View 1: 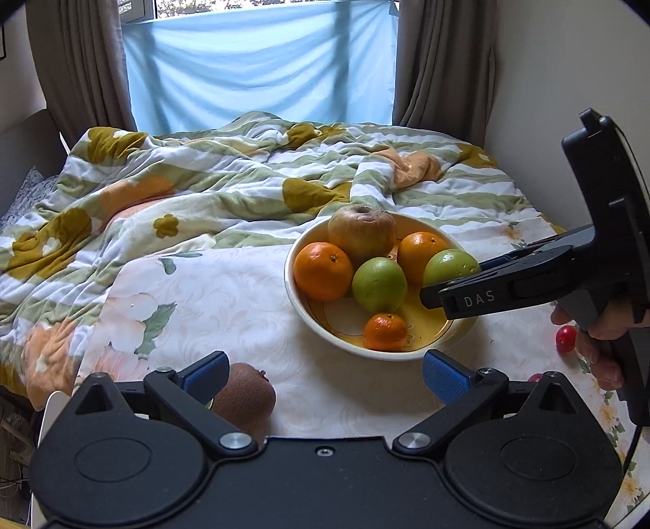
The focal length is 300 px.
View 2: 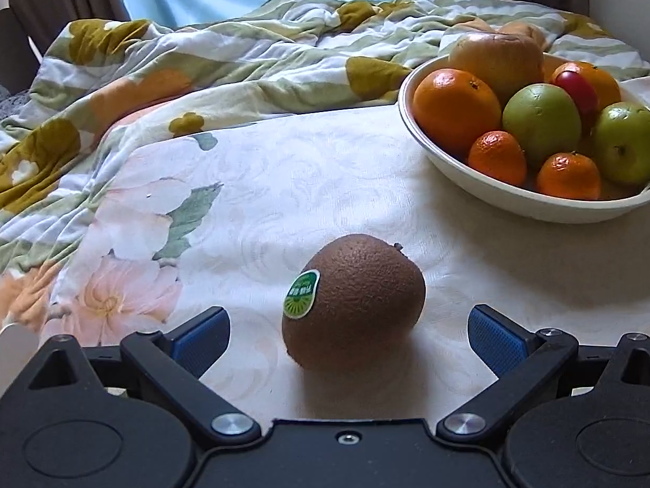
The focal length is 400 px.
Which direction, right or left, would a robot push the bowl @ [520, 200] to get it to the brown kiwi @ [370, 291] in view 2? left
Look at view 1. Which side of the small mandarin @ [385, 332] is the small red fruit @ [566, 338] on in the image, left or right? right
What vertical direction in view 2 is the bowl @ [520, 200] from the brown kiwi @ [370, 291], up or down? up
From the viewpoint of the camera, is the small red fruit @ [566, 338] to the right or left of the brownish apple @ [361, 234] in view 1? right
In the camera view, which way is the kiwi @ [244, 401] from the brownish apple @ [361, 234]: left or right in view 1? left
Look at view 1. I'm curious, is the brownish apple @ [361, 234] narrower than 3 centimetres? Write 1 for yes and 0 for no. 0
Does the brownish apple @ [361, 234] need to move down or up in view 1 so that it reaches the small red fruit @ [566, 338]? down
